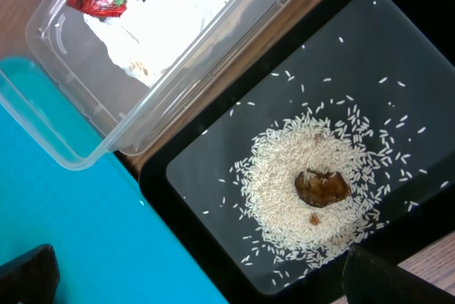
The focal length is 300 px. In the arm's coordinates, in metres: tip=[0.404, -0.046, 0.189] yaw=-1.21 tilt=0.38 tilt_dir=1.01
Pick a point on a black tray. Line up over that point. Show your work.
Black tray: at (453, 152)
Spot straight below the gripper: (249, 164)
Gap right in the picture ≈ 0.162 m
Gap up in the picture ≈ 0.018 m
Picture right, in the arm's axes = (cos(yaw), sin(yaw)) = (cos(-1.21), sin(-1.21)) = (0.353, -0.936)
Picture up, in the arm's axes = (-sin(yaw), cos(yaw)) = (0.936, 0.353)
Move = gap right · picture right + gap up · picture up = 0.162 · (0.353, -0.936) + 0.018 · (0.936, 0.353) = (0.074, -0.145) m
Target = tip + move = (0.404, -0.046) + (0.074, -0.145) = (0.478, -0.191) m
Length of the move = √(0.074² + (-0.145)²) = 0.163 m
Lined up already (within 0.02 m)? 0.163 ≥ 0.02, so no
